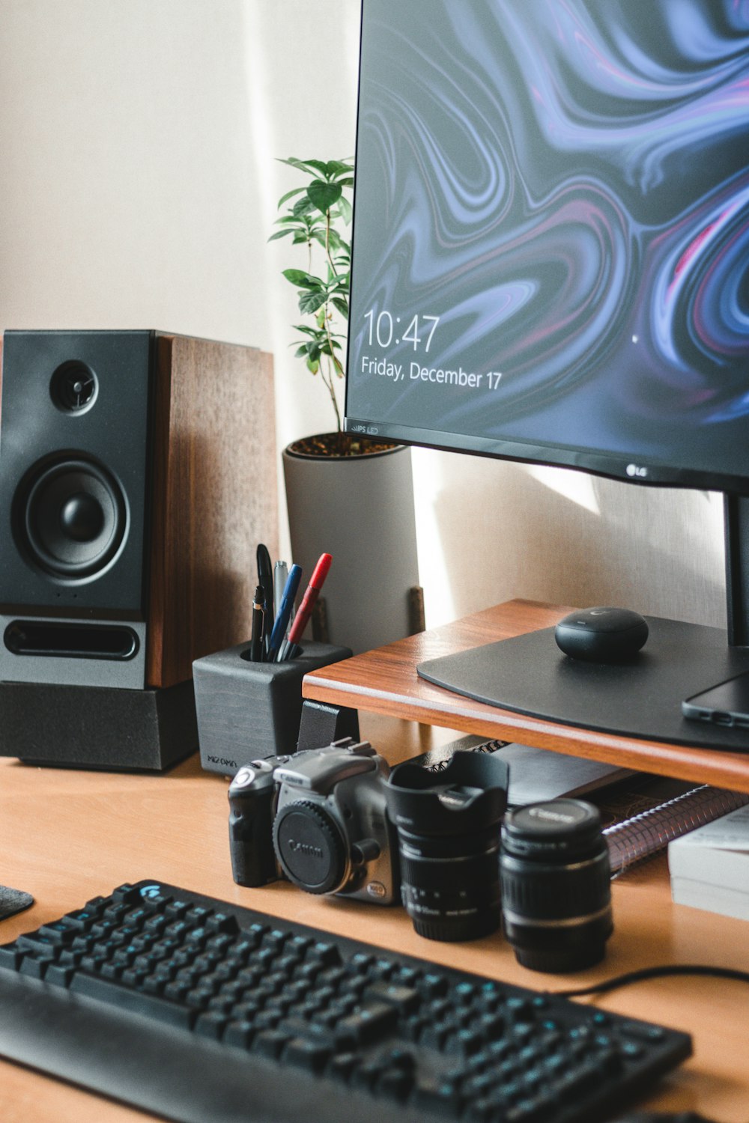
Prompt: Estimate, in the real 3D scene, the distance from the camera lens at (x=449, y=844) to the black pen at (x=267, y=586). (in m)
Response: 0.388 m

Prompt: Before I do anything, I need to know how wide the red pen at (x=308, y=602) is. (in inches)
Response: 0.4 in

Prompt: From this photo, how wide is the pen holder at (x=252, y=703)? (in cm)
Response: 10.4 cm

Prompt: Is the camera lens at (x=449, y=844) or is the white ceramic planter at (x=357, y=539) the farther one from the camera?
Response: the white ceramic planter

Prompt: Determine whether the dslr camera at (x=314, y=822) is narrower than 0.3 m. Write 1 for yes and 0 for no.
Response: 1

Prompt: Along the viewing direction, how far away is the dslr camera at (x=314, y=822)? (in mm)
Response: 1307 mm

